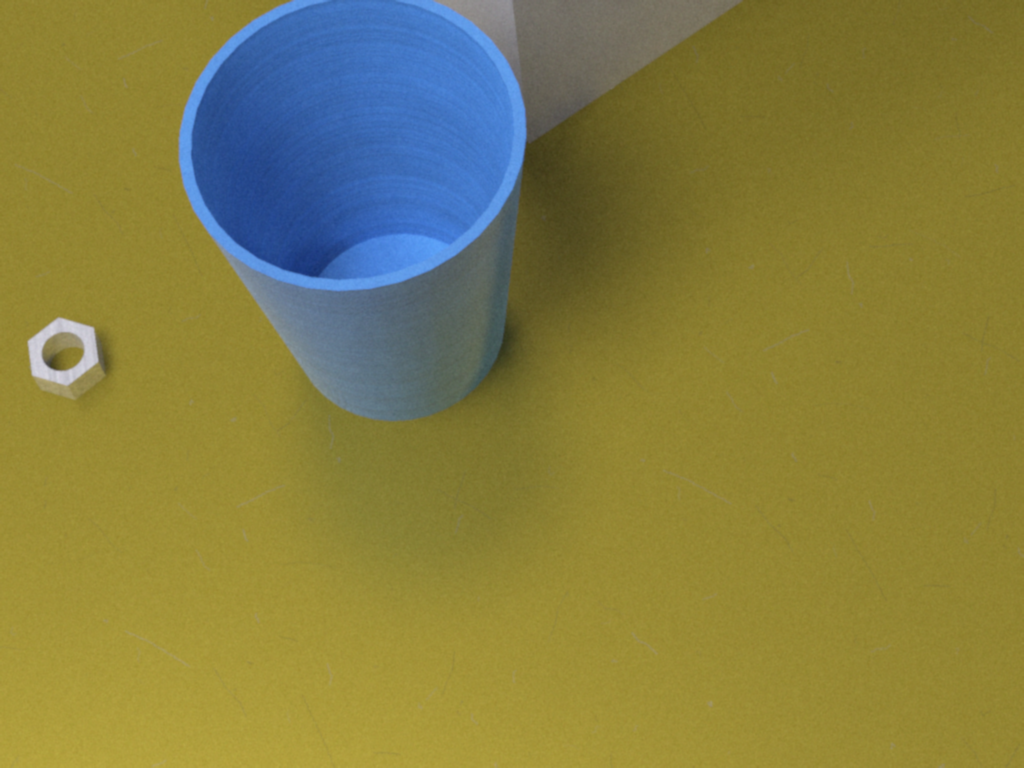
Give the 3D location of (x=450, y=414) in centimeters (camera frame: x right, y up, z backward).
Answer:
(-1.8, -0.9, -70.1)

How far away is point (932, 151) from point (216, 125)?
0.724 feet

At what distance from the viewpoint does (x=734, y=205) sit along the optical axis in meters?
0.723

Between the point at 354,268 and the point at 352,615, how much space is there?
0.106m

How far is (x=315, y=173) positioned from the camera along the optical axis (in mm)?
686

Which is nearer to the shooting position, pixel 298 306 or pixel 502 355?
pixel 298 306

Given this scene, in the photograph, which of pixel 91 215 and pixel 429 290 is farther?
pixel 91 215

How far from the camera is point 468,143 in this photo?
0.667 meters

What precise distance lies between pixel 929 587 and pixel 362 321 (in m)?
0.175

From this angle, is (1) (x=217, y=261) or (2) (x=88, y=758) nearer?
(2) (x=88, y=758)

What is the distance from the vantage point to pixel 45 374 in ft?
2.309

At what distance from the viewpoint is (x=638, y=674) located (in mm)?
665

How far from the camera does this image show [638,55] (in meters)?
0.737

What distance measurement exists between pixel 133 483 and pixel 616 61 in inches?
7.45

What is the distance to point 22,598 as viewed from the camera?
2.252 feet

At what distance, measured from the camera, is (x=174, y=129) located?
747 millimetres

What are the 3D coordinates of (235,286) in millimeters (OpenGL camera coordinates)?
(-81, 29, -723)
